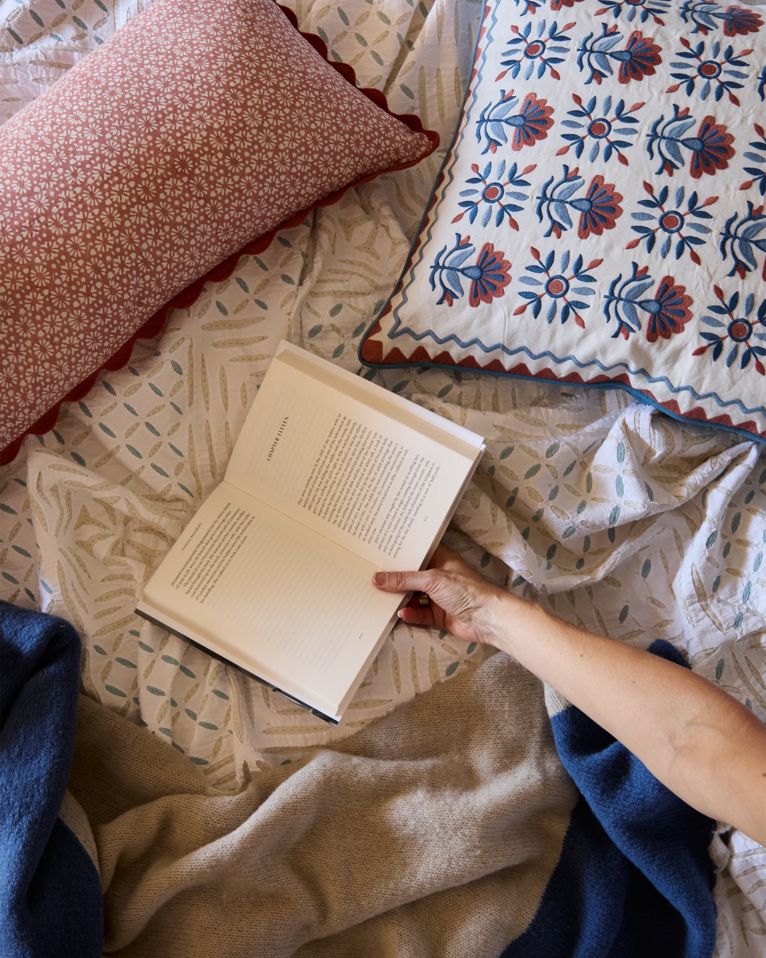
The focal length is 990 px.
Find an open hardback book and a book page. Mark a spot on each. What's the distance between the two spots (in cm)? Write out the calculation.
Open hardback book: pixel (311, 532), depth ≈ 90.8 cm
Book page: pixel (273, 597), depth ≈ 88.9 cm
Gap across the image ≈ 6.6 cm
Depth gap = 90.8 − 88.9 = 1.9 cm
Total distance = √(gap across the image² + depth gap²) = √(6.6² + 1.9²) = 6.9 cm
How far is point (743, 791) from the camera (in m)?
0.733
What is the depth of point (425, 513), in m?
0.885
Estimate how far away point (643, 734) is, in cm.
78.5
